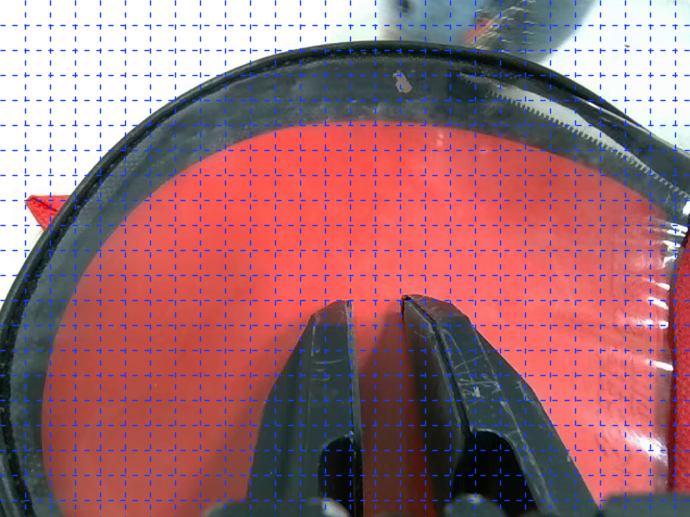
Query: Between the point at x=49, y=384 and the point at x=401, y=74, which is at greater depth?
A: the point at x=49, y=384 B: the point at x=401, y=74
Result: B: the point at x=401, y=74
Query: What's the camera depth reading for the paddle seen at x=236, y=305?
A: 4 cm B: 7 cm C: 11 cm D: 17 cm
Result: C: 11 cm
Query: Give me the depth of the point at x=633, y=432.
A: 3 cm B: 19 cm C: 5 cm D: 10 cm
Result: D: 10 cm
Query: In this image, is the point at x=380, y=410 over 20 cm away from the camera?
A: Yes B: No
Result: B: No
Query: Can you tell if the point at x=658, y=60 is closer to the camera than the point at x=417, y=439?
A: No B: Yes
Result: A: No
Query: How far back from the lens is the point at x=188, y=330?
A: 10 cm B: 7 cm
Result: A: 10 cm
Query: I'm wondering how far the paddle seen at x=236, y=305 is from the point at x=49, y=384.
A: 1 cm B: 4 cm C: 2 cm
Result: B: 4 cm
